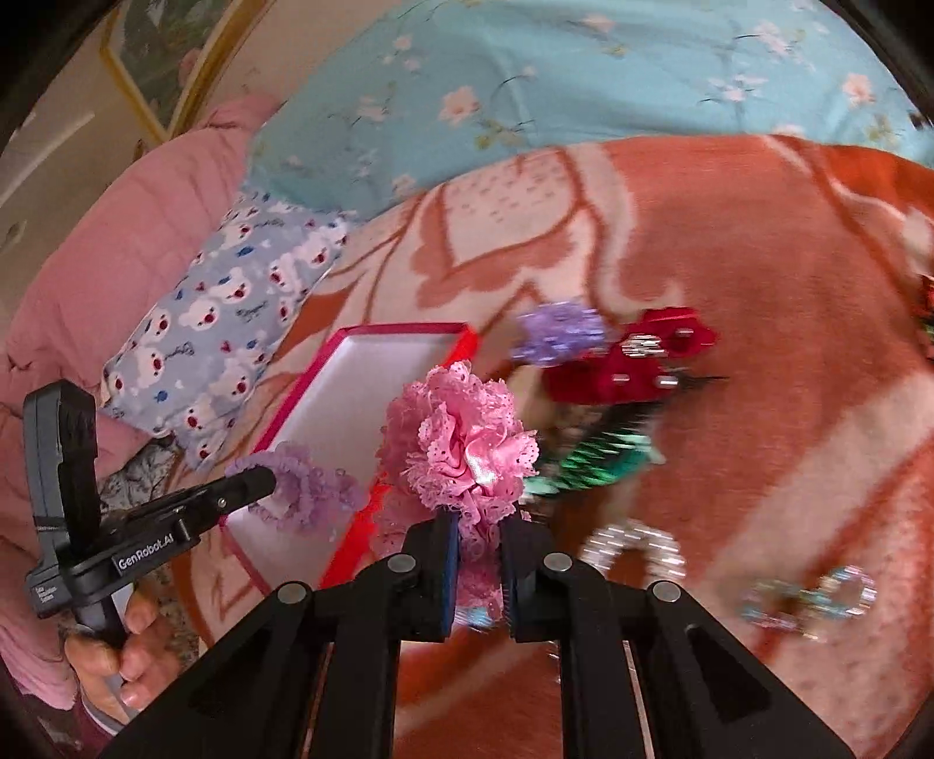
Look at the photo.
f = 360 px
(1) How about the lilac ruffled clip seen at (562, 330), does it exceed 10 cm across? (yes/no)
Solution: no
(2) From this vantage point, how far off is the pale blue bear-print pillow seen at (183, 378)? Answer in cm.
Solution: 43.4 cm
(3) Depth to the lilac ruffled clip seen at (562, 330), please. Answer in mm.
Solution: 242 mm
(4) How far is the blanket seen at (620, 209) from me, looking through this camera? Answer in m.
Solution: 0.329 m
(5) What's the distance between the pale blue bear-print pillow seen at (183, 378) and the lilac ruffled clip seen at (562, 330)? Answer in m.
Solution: 0.559 m
